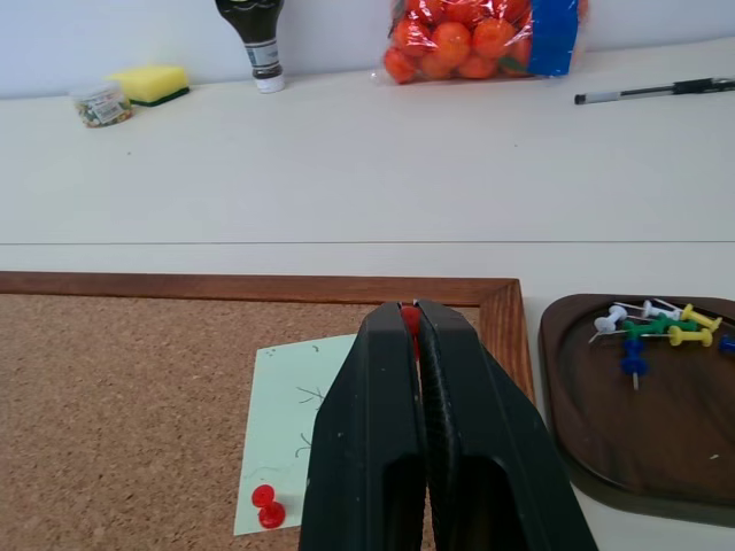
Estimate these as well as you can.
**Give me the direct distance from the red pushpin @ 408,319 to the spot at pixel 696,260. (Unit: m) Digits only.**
0.21

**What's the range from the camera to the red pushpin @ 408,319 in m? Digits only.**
0.09

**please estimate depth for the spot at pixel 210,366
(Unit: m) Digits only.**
0.19

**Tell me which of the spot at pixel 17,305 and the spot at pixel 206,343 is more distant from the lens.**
spot at pixel 17,305

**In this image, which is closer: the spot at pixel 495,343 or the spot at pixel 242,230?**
spot at pixel 495,343

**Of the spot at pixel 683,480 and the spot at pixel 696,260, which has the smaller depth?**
spot at pixel 683,480

